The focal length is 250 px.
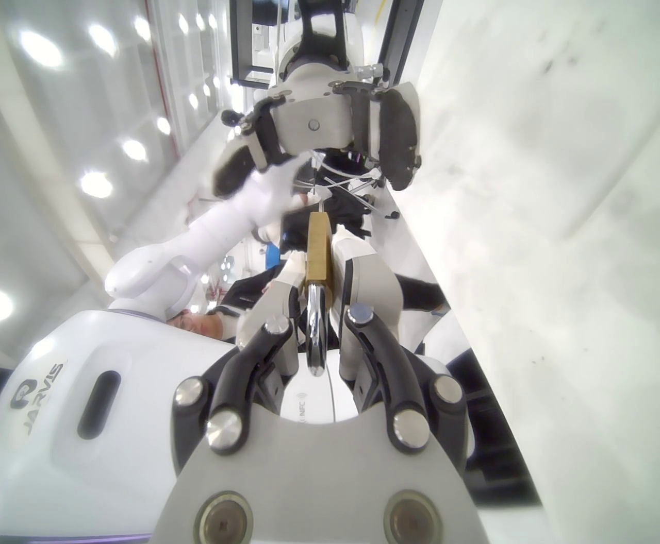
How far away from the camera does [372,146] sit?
0.176 m

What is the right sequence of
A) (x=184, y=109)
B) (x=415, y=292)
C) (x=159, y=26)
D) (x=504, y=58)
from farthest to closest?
(x=184, y=109) → (x=159, y=26) → (x=415, y=292) → (x=504, y=58)

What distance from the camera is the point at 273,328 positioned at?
81mm

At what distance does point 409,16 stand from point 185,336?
4.306 ft

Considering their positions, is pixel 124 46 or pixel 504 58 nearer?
pixel 504 58

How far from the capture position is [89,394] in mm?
242

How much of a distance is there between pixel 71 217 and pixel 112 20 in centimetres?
279.9

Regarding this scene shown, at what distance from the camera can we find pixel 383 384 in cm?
6.8

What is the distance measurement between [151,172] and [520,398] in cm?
566.4

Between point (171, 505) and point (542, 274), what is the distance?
0.269 m

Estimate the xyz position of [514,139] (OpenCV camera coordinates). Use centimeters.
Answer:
(18.4, -12.0, 23.4)

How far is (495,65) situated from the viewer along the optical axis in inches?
10.11

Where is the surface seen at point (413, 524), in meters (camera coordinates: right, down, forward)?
(0.017, 0.051, 0.044)

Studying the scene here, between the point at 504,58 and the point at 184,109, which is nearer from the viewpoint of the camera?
the point at 504,58

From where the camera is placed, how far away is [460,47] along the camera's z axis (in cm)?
31.8

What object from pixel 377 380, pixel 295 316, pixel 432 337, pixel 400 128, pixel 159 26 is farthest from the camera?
pixel 159 26

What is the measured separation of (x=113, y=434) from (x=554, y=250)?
0.445m

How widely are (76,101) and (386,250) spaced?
14.355 ft

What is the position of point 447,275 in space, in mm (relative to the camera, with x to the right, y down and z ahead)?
(161, 19, 330)

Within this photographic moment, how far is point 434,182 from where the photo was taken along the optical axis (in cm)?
37.2

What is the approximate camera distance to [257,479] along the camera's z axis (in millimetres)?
51

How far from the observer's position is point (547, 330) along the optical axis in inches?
7.72

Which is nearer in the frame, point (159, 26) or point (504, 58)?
point (504, 58)
